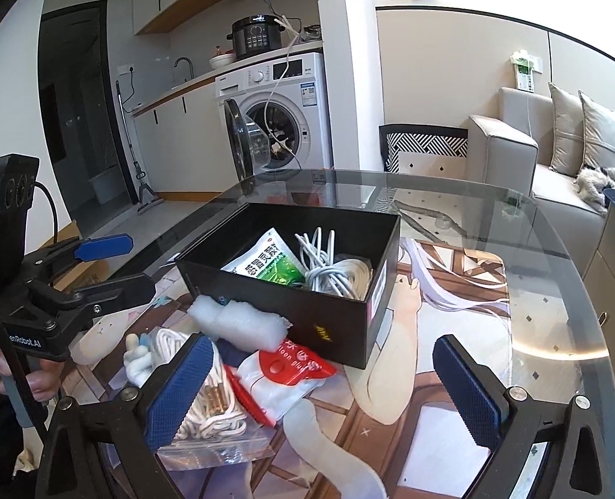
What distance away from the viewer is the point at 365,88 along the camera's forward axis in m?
1.090

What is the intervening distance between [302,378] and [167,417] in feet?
0.392

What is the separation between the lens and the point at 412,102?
132.3 centimetres

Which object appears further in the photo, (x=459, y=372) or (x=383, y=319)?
(x=383, y=319)

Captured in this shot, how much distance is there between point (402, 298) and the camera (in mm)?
245

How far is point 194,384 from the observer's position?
0.085 metres

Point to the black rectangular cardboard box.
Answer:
(333, 316)

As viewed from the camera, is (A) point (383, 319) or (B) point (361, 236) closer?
(A) point (383, 319)

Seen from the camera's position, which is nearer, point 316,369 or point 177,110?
point 316,369

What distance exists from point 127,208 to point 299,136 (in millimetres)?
1788

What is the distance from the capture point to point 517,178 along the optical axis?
0.650 m

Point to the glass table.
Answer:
[529,240]

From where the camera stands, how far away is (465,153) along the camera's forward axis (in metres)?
1.312

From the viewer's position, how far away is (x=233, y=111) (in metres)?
0.942

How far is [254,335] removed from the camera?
0.185 meters

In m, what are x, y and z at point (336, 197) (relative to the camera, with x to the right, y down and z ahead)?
(0.059, -0.105, 0.531)

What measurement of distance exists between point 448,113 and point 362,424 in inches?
63.84

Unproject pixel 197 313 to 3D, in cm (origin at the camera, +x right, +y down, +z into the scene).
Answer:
(-9.6, 5.4, 21.4)

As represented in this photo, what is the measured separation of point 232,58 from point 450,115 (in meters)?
1.288
